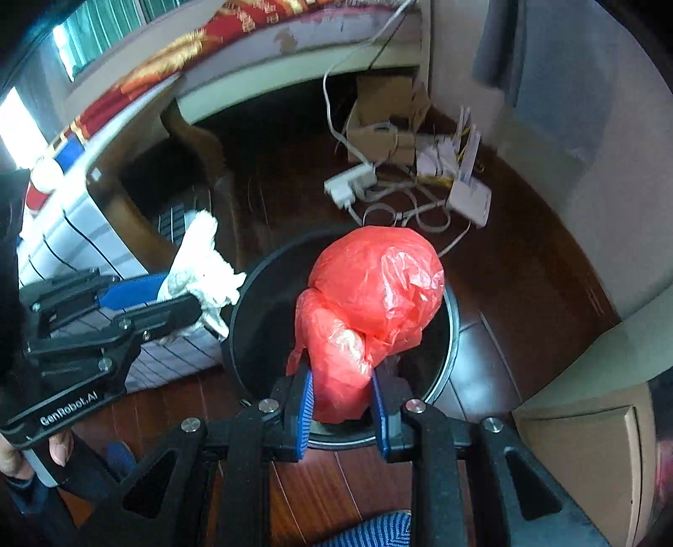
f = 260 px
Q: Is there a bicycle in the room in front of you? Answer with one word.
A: No
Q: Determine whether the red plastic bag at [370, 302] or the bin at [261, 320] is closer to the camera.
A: the red plastic bag
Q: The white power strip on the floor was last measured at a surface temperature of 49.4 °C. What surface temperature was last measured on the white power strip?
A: 49.4 °C
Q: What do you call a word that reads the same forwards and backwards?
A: A palindrome
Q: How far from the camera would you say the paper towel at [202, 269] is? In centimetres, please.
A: 11.5 centimeters
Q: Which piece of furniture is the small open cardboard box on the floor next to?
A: The bed
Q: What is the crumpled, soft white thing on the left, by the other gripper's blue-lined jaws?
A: It is a crumpled piece of tissue or paper towel.
